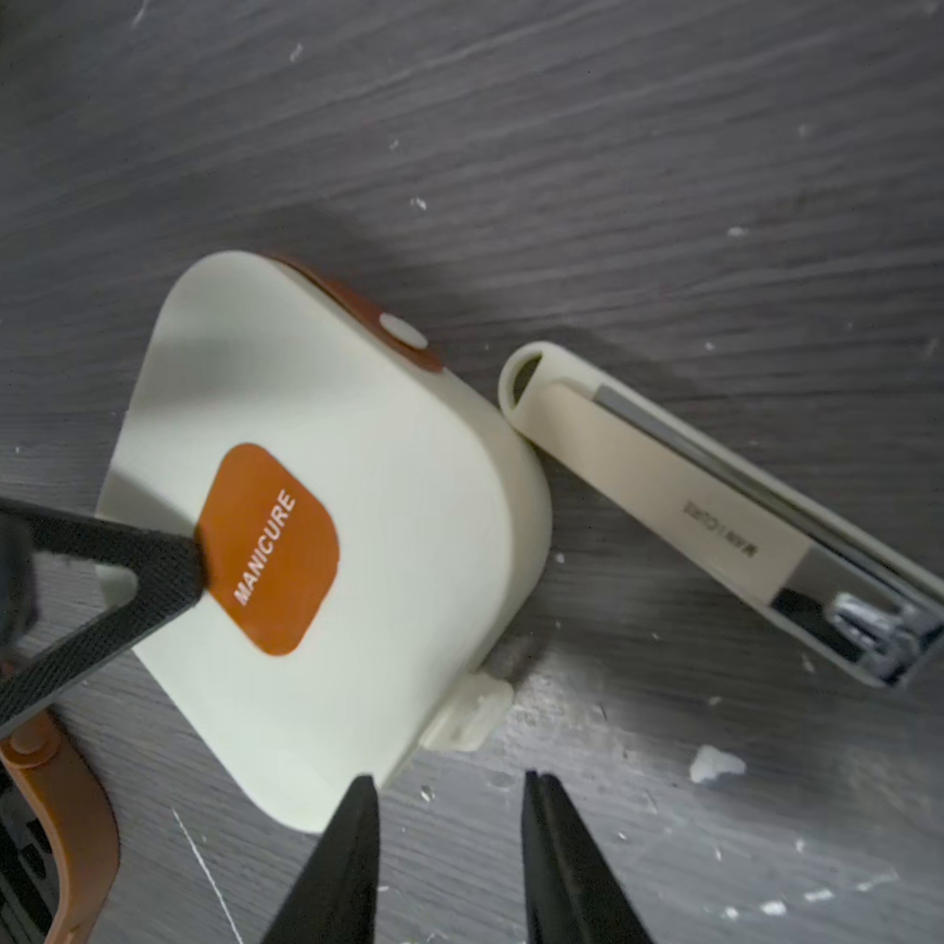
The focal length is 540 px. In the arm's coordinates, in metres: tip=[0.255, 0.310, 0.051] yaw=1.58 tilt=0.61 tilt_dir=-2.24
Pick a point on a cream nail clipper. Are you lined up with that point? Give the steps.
Cream nail clipper: pixel (723, 511)
Where the gripper would land if lowered vertically: (554, 701)
Error right in the image: about 0.035 m
Error up in the image: about 0.047 m
Image right, in the arm's axes = (cos(yaw), sin(yaw)) = (cos(1.58), sin(1.58)) = (-0.009, 1.000)
Image up, in the arm's axes = (-sin(yaw), cos(yaw)) = (-1.000, -0.009)
Move = error right * image right + error up * image up = 0.035 * (-0.009, 1.000) + 0.047 * (-1.000, -0.009) = (-0.047, 0.035) m
Target = tip + move = (0.255, 0.310) + (-0.047, 0.035) = (0.208, 0.345) m
Distance to move = sqrt((-0.047)^2 + 0.035^2) = 0.059 m
Lined up (within 0.02 m)? 0.059 >= 0.02, so no
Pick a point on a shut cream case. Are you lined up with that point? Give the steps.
Shut cream case: pixel (388, 503)
Where the gripper would land if lowered vertically: (554, 701)
Error right in the image: about -0.024 m
Error up in the image: about 0.046 m
Image right, in the arm's axes = (cos(yaw), sin(yaw)) = (cos(1.58), sin(1.58)) = (-0.009, 1.000)
Image up, in the arm's axes = (-sin(yaw), cos(yaw)) = (-1.000, -0.009)
Move = error right * image right + error up * image up = -0.024 * (-0.009, 1.000) + 0.046 * (-1.000, -0.009) = (-0.046, -0.024) m
Target = tip + move = (0.255, 0.310) + (-0.046, -0.024) = (0.209, 0.286) m
Distance to move = sqrt((-0.046)^2 + (-0.024)^2) = 0.052 m
Lined up (within 0.02 m)? 0.052 >= 0.02, so no
